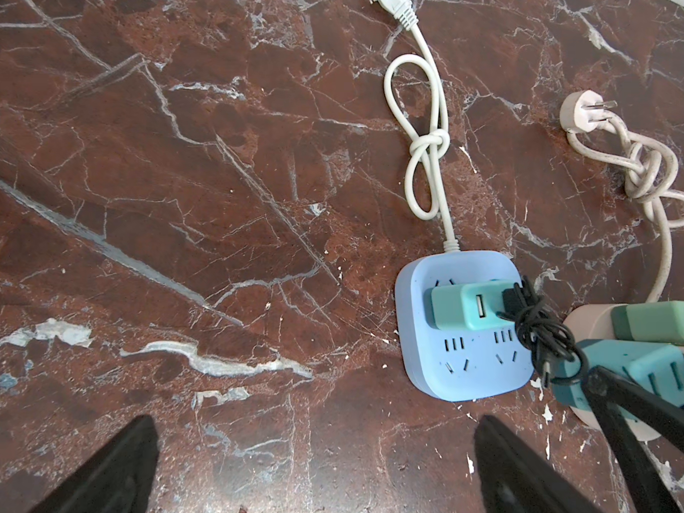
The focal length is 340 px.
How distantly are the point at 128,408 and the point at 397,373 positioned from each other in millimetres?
185

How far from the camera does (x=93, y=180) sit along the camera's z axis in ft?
0.709

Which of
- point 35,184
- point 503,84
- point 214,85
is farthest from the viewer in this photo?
point 503,84

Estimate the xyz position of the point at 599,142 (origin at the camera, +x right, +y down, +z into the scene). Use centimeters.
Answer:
(27.0, -11.4, 37.4)

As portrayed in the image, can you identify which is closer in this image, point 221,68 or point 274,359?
point 274,359

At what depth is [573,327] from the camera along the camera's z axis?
307mm

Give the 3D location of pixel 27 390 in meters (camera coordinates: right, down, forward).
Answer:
(-0.188, 0.074, 0.189)

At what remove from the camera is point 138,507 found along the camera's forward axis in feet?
0.275

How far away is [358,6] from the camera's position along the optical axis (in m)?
0.307

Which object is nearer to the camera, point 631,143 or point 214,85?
point 214,85

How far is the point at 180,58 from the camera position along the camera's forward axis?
247 millimetres

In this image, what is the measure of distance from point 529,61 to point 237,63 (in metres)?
0.300

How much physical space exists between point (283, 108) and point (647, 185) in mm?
344

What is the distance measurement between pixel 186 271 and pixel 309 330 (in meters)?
0.095

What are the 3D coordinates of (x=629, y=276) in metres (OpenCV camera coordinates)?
(0.282, 0.017, 0.356)

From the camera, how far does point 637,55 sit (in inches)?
16.48

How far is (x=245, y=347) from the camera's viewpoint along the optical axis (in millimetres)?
231

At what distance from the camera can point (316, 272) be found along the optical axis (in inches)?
10.04

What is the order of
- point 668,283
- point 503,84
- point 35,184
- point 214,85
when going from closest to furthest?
point 35,184
point 214,85
point 503,84
point 668,283

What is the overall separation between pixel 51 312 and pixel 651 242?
0.532 meters

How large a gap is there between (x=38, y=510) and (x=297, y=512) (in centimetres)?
20.3

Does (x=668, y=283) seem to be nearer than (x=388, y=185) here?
No

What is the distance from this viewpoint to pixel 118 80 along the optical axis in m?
0.231
